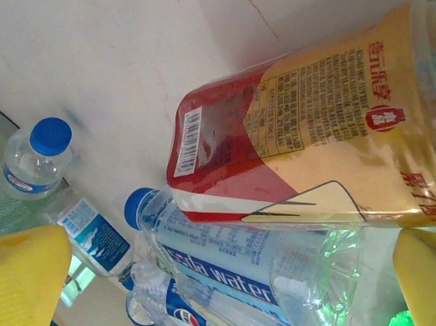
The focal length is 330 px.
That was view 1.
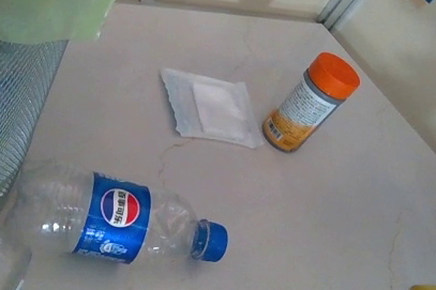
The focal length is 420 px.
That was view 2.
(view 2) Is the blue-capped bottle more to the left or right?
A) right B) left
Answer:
B
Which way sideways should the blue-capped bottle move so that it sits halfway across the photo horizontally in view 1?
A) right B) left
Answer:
A
